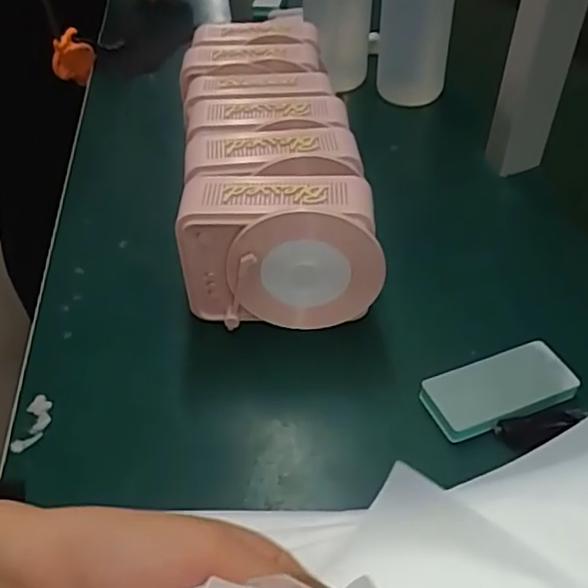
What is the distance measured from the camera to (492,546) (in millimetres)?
271

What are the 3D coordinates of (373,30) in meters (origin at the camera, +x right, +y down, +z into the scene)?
(0.095, -0.316, 0.738)

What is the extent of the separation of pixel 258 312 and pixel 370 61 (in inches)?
18.44

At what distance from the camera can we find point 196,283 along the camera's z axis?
0.424 metres

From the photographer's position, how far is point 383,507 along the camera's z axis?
0.945 feet

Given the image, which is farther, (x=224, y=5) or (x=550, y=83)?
(x=224, y=5)

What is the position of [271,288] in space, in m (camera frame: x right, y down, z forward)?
(-0.015, -0.004, 0.411)

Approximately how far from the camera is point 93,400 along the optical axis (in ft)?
1.332

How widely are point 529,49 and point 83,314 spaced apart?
41.6 centimetres

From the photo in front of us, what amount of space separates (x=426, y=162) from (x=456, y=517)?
1.346 ft

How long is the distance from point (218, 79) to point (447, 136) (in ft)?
0.789

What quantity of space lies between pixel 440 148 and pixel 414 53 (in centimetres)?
12.4

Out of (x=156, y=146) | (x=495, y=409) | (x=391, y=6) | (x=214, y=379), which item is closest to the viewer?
(x=495, y=409)

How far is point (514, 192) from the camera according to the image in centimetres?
57.9

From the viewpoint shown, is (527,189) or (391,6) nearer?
(527,189)

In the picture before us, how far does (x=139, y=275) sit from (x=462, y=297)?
31.2 cm

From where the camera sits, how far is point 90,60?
0.760m

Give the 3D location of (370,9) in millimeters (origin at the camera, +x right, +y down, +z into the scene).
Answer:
(87, -321, 698)

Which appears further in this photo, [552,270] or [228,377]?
[552,270]

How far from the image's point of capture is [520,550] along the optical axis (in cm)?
26.9

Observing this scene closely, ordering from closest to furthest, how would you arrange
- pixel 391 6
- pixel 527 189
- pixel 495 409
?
1. pixel 495 409
2. pixel 527 189
3. pixel 391 6

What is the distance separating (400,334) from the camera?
62.5cm

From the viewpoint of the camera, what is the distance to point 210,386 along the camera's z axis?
16.71 inches
